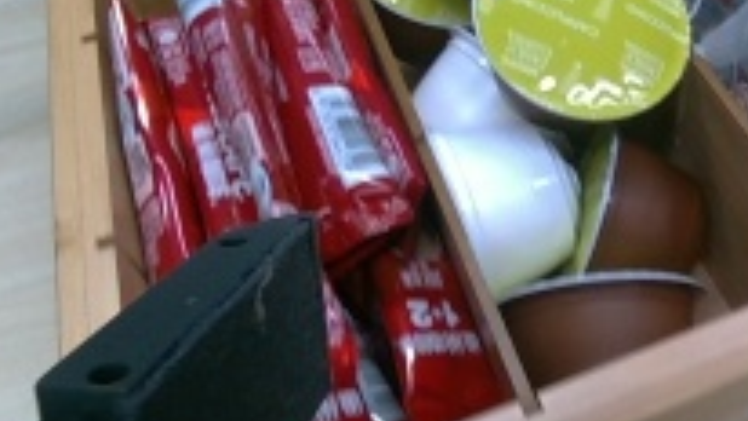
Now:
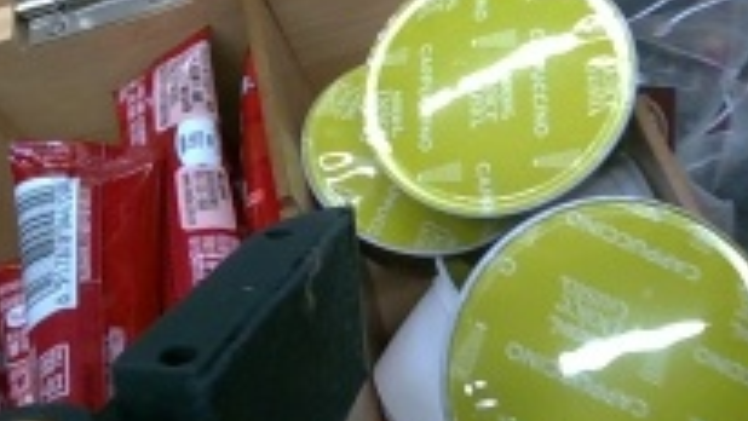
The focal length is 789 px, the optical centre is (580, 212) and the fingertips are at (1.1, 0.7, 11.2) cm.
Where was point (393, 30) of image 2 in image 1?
out of view
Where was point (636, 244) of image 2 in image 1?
out of view
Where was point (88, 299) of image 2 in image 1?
[228, 5]
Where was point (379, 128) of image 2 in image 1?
out of view
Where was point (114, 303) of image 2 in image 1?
[242, 12]
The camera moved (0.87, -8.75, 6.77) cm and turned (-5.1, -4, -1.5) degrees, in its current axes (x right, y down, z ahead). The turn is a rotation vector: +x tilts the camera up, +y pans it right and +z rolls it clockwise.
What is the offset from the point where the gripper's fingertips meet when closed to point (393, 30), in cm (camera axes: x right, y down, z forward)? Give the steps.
Match in image 1: out of view, so can't triangulate
Depth by eye ~ 15.6 cm
Right of the camera = (x - centre x) * depth / focal length = (393 - 580) * 15.6 / 789 = -3.7 cm
Down from the camera = (y - centre y) * depth / focal length = (30 - 212) * 15.6 / 789 = -3.6 cm
Offset = (right, down, depth) - fingertips = (-3.7, -3.6, 15.6) - (1.1, 0.7, 11.2) = (-4.8, -4.3, 4.4) cm
Would closing now pinch that exact spot? no
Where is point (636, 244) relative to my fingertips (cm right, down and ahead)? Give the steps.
Match in image 1: out of view, so can't triangulate
Depth by eye ~ 12.0 cm
Right of the camera = (x - centre x) * depth / focal length = (636 - 580) * 12.0 / 789 = 0.9 cm
Down from the camera = (y - centre y) * depth / focal length = (244 - 212) * 12.0 / 789 = 0.5 cm
Offset = (right, down, depth) - fingertips = (0.9, 0.5, 12.0) - (1.1, 0.7, 11.2) = (-0.2, -0.2, 0.8) cm
Would closing now pinch that exact spot? maybe
